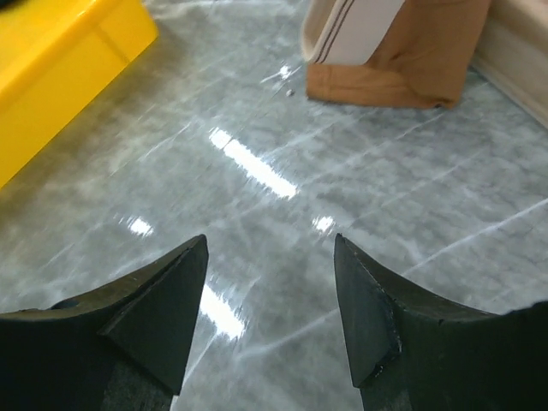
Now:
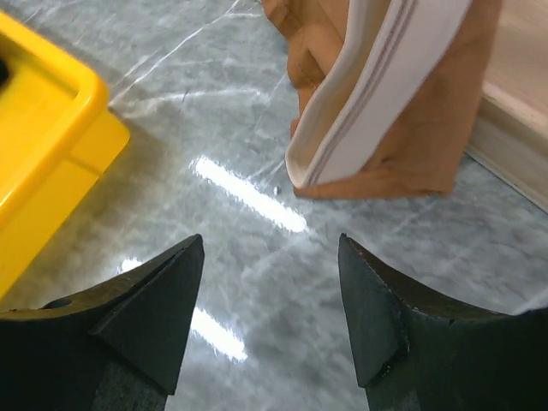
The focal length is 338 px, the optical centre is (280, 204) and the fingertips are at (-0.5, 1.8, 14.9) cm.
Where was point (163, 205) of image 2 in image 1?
[181, 98]
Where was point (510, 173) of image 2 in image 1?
[518, 88]
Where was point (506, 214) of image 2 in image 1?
[510, 131]
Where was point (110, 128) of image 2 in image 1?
[140, 15]
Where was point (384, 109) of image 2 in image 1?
out of view
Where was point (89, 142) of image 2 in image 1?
[119, 22]
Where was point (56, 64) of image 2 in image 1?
out of view
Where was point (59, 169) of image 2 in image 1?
[89, 40]
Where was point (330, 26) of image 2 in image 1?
out of view
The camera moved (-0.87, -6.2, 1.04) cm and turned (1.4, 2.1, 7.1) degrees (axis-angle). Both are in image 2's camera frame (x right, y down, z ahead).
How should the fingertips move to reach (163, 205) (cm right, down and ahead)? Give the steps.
Same point in image 1: (181, 98)
Lens distortion: small
Without the rotation = (181, 98) rotated by (-1.4, -2.1, -7.1) degrees = (156, 120)
Disparity in y = 120 - 205 = -85 px
Pixels from centre = 120 - 204 = -84 px
Depth = (focal length * move down - pixels from centre * move ahead) / disparity = (338 * (-6.2) - (-84) * 1.04) / (-85) = (-2095.6 - (-87.36)) / (-85) = -2008.24 / (-85) = 23.6 cm
Right of the camera = (x - centre x) * depth / focal length = (163 - 280) * 23.6 / 338 = -8.2 cm
Down from the camera = (y - centre y) * depth / focal length = (205 - 204) * 23.6 / 338 = 0.1 cm
Offset = (right, down, depth) - fingertips = (-8.2, 0.1, 23.6) - (-0.5, 1.8, 14.9) = (-7.7, -1.7, 8.7) cm
If I closed now, would that point be between the fingertips? no
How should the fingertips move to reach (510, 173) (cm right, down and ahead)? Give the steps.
Same point in image 1: (518, 88)
Lens distortion: small
Without the rotation = (518, 88) rotated by (-1.4, -2.1, -7.1) degrees = (483, 73)
Disparity in y = 73 - 173 = -100 px
Pixels from centre = 73 - 204 = -131 px
Depth = (focal length * move down - pixels from centre * move ahead) / disparity = (338 * (-6.2) - (-131) * 1.04) / (-100) = (-2095.6 - (-136.24)) / (-100) = -1959.36 / (-100) = 19.6 cm
Right of the camera: about 13.5 cm
Down from the camera: about -1.8 cm
Offset = (right, down, depth) - fingertips = (13.5, -1.8, 19.6) - (-0.5, 1.8, 14.9) = (14.0, -3.6, 4.7) cm
If I closed now, would that point be between the fingertips? no
